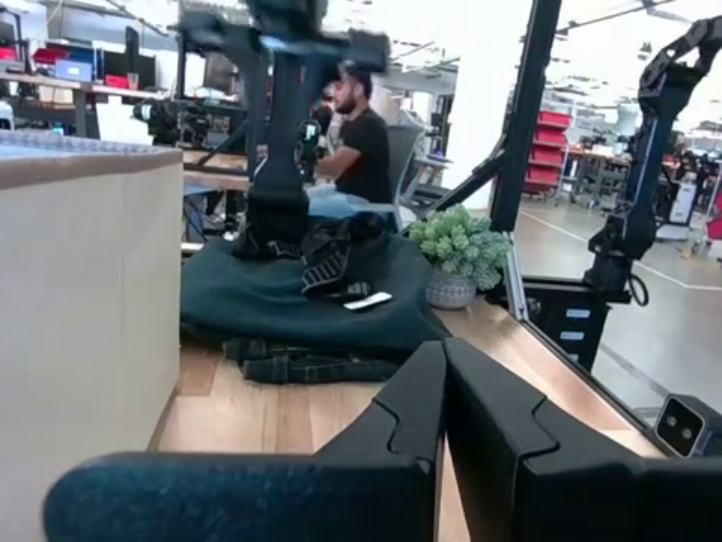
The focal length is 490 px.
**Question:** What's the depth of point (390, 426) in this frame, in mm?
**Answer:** 65 mm.

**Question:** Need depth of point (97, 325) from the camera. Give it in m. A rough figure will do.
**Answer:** 0.25 m or so.

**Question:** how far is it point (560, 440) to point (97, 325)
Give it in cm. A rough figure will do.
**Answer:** Somewhere around 24 cm.

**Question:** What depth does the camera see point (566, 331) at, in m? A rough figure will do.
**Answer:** Close to 0.89 m.

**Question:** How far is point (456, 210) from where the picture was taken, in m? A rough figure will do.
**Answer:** Point (456, 210) sits about 0.75 m away.

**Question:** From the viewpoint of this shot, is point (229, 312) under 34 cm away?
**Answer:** Nope

